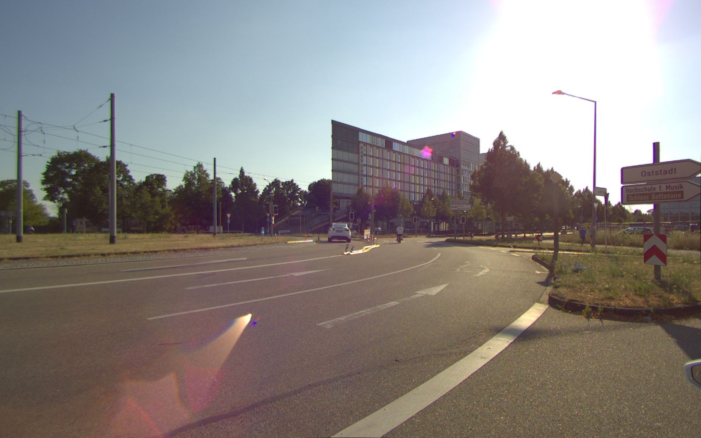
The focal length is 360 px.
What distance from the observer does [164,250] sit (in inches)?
604

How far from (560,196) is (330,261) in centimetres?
6579

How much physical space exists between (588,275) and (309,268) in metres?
7.46

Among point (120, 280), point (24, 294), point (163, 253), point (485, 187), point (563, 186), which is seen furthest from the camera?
point (563, 186)

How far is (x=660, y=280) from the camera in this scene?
7.94 m

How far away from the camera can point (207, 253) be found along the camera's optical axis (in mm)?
15166

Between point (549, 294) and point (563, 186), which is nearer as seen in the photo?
point (549, 294)

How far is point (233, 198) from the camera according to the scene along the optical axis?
69109 millimetres

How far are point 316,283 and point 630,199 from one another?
859 cm

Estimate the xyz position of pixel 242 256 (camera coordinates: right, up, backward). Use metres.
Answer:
(-4.53, -1.34, -14.68)

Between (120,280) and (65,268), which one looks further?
(65,268)

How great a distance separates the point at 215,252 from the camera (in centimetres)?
1552

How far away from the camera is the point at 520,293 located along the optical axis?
7.69 meters

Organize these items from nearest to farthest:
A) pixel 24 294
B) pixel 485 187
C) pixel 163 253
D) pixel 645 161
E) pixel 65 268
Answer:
pixel 24 294 < pixel 645 161 < pixel 65 268 < pixel 163 253 < pixel 485 187

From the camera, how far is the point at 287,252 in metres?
16.7

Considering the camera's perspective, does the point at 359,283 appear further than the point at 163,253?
No

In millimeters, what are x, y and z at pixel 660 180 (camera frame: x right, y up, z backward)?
(7690, 988, -8993)

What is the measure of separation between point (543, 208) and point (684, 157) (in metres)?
54.6

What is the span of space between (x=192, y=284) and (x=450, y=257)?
1083cm

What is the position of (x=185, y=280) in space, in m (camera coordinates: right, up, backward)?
(-4.00, -1.35, -8.57)

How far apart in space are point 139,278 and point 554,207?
69.8 metres

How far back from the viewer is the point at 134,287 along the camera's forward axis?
7748 mm

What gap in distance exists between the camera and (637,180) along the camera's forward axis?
30.0 ft
